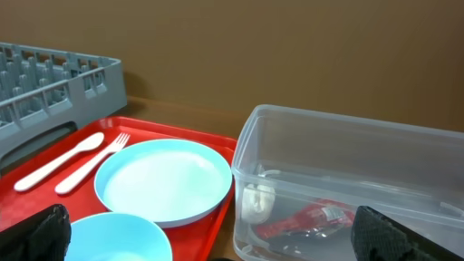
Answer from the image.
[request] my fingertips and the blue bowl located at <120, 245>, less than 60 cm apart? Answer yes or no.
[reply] yes
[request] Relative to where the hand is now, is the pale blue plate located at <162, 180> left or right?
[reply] From what I can see, left.
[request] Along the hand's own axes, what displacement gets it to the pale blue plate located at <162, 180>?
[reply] Move the gripper 7.0 cm left, 18.9 cm down and 26.4 cm forward.
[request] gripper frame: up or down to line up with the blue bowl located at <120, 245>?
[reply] To aim directly at the blue bowl located at <120, 245>, the end effector must shift, in its own frame, down.
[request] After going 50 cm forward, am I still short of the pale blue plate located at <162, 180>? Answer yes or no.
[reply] no
